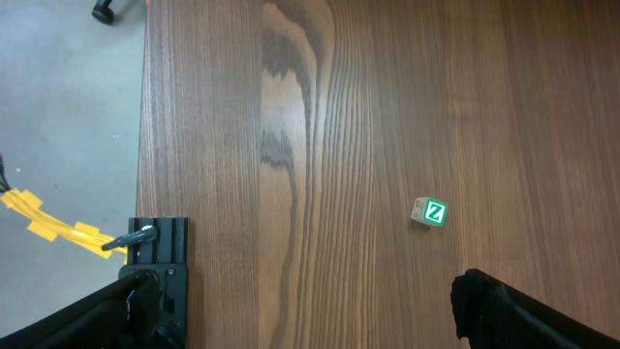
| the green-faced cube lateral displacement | 151 millimetres right |
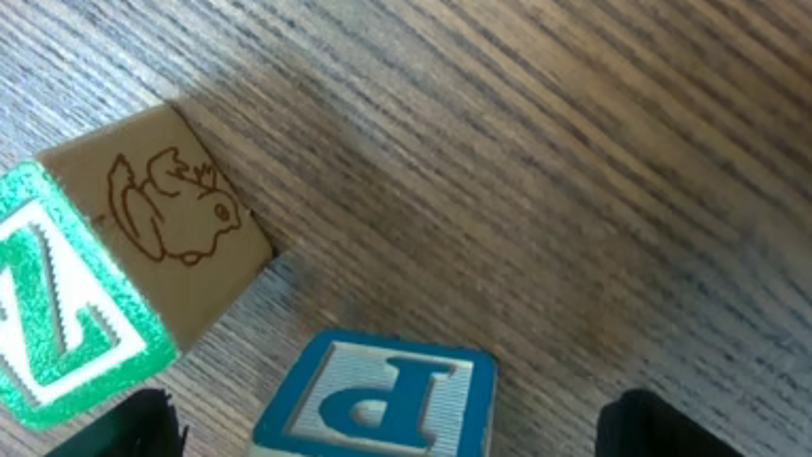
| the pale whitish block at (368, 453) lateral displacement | 3 millimetres left |
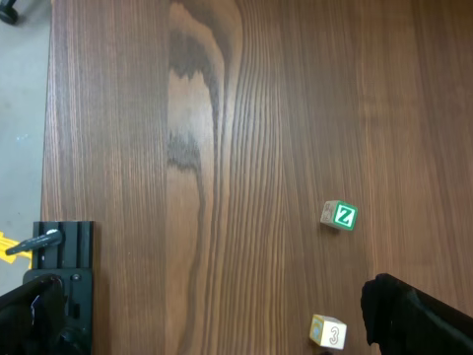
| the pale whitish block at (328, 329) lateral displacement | 131 millimetres right |
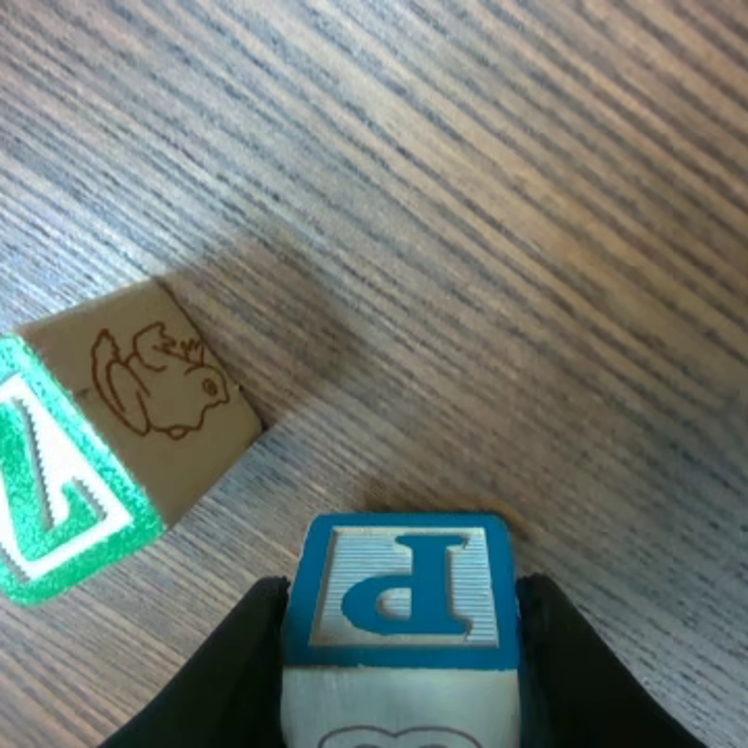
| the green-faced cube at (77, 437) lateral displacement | 37 millimetres left |
